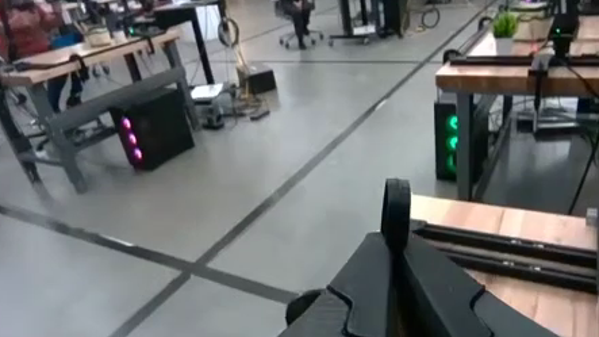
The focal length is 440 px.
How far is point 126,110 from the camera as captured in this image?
314.7cm

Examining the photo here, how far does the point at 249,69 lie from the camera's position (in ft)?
15.78

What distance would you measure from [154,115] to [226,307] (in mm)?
1854

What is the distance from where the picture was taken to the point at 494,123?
2.49 m

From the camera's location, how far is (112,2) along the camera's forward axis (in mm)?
3861

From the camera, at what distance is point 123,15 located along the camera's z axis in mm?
3628

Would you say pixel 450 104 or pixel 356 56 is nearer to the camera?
pixel 450 104

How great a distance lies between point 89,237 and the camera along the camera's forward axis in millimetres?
2649

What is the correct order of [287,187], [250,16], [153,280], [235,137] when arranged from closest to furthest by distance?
[153,280] → [287,187] → [235,137] → [250,16]

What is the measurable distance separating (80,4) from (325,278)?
10.298ft

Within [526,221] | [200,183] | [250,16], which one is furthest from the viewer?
[250,16]

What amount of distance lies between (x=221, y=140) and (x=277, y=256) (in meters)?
1.72

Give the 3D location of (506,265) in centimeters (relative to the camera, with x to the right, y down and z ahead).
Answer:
(30.2, 14.2, 60.4)

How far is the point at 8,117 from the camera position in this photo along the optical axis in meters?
3.26

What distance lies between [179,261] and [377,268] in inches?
91.47

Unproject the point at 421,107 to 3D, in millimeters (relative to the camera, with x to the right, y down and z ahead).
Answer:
(1025, -511, 3613)

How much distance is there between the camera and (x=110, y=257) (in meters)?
2.43

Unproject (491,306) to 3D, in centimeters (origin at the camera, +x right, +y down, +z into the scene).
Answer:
(3.0, 2.2, 6.5)

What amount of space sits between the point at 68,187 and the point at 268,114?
1654mm

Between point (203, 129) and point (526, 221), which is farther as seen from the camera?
point (203, 129)

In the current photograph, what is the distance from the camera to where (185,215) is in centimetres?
267.9

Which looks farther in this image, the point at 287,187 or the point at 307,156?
the point at 307,156

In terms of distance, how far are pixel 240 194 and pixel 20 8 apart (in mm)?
2035
